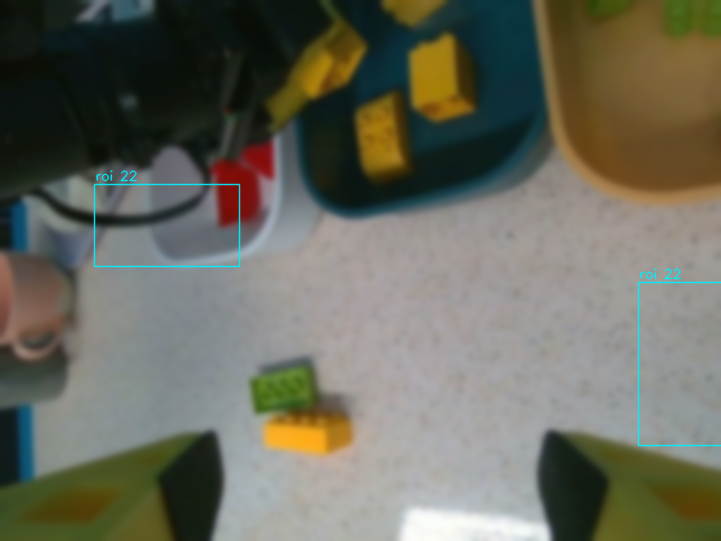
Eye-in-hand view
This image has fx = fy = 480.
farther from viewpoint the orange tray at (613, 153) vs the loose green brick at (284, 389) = loose green brick
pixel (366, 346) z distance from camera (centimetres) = 35.9
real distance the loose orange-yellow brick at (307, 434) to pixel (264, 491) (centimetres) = 10.8
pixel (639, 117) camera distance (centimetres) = 25.7
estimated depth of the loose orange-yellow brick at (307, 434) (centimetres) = 34.7
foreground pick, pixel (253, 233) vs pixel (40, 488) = pixel (40, 488)
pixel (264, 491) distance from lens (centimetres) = 41.3
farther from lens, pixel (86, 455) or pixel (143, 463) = pixel (86, 455)
